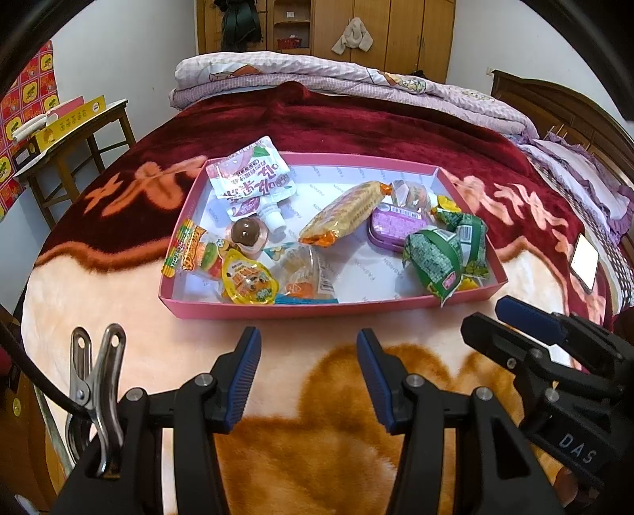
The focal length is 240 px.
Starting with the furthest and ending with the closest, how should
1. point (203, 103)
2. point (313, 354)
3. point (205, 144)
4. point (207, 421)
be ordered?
point (203, 103), point (205, 144), point (313, 354), point (207, 421)

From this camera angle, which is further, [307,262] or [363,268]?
[363,268]

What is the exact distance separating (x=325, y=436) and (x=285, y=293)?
99 mm

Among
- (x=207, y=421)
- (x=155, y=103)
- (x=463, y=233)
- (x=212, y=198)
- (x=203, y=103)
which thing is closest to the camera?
(x=207, y=421)

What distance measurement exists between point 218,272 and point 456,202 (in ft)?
0.842

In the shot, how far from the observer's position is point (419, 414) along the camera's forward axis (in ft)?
0.193

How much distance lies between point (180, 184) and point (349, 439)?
30.6 centimetres

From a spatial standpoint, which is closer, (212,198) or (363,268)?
(363,268)

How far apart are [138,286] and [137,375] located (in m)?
0.080

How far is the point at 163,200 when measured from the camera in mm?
240

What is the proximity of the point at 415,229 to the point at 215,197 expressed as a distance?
205 mm

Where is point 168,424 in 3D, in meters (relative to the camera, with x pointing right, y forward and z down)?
(-0.049, 0.063, 0.054)

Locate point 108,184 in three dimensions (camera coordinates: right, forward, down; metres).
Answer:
(-0.331, 0.285, -0.144)

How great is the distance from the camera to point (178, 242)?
0.524 feet

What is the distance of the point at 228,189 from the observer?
7.94 inches

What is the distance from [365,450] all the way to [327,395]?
4.7 centimetres

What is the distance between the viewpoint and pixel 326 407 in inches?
5.41

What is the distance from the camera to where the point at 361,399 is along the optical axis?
0.463ft

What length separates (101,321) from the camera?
157 millimetres

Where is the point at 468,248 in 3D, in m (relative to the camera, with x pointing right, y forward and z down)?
(0.144, 0.182, -0.020)

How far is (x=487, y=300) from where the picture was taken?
18.6 centimetres

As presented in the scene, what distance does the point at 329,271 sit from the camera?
19.4cm

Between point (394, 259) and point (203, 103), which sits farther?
point (203, 103)
